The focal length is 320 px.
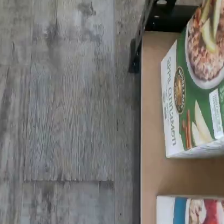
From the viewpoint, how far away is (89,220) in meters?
0.458

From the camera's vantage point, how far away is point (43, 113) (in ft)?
1.602

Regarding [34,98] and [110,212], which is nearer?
[110,212]

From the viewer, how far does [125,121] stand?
19.54 inches

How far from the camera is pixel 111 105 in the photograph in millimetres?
500

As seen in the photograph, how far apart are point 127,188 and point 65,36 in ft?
0.840

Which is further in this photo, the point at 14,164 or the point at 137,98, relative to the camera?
the point at 137,98

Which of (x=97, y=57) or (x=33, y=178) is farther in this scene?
(x=97, y=57)

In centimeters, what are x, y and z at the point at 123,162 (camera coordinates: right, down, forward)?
(1.7, 7.5, 48.1)

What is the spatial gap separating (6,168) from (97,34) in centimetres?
25.1

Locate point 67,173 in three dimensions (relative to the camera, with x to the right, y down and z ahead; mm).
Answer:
(-65, 90, 469)

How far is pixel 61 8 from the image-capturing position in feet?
1.757

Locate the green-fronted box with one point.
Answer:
[213,71]

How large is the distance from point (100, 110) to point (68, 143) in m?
0.071

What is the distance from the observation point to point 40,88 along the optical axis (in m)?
0.498

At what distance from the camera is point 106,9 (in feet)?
1.785

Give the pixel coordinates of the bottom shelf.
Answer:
[179, 175]

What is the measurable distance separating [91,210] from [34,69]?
0.230 meters

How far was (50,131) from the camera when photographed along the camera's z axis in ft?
1.580
